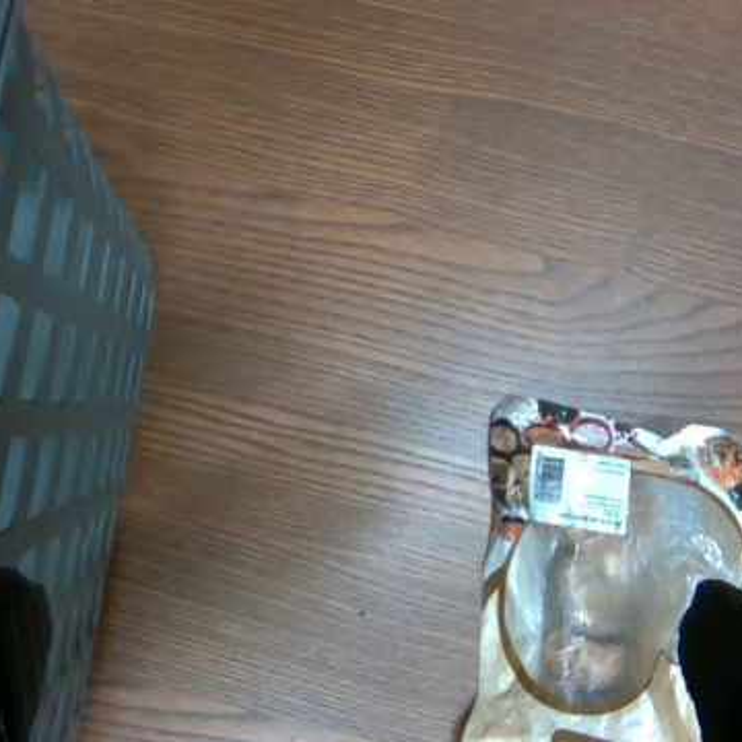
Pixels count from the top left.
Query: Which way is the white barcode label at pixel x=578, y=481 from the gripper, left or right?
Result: right
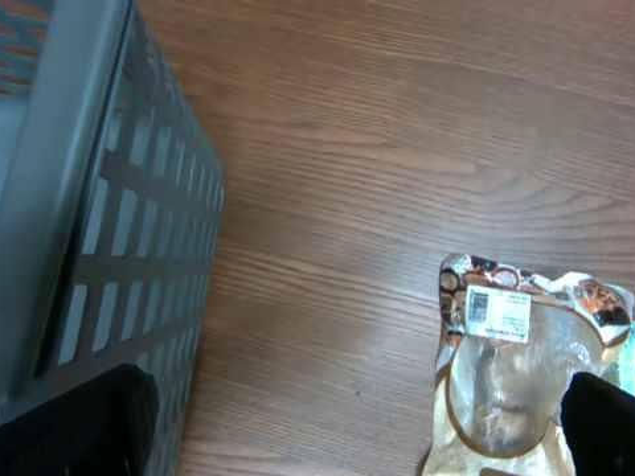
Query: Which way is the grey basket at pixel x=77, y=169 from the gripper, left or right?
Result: left
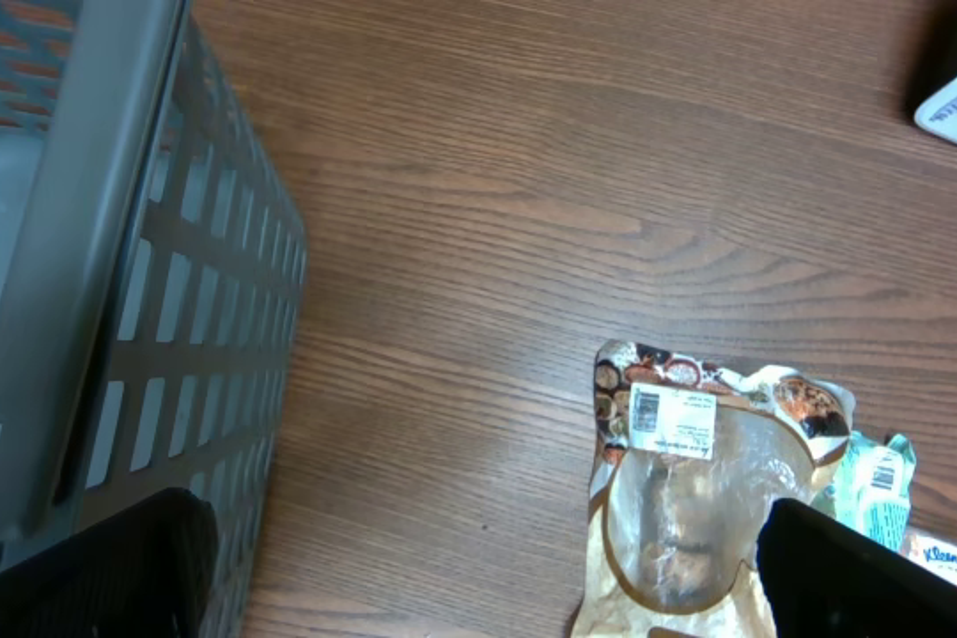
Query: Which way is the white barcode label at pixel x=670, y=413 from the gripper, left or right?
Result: right
